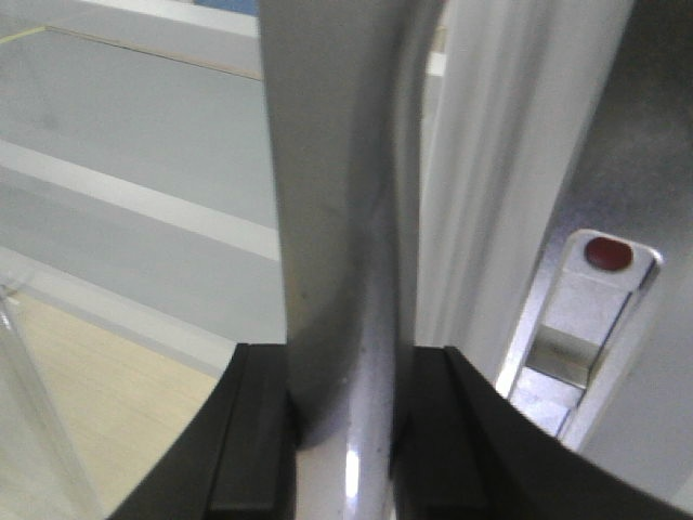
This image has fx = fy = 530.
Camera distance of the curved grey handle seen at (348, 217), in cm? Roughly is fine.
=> Close to 7 cm.
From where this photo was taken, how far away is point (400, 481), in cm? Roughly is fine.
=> About 8 cm from the camera.
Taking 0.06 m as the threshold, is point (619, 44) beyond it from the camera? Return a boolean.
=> True
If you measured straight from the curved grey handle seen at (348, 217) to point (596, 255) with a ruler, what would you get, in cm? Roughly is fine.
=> They're about 13 cm apart.
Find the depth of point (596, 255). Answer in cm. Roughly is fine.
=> Point (596, 255) sits about 17 cm away.
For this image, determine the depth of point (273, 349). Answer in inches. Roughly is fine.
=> It's 4 in away.
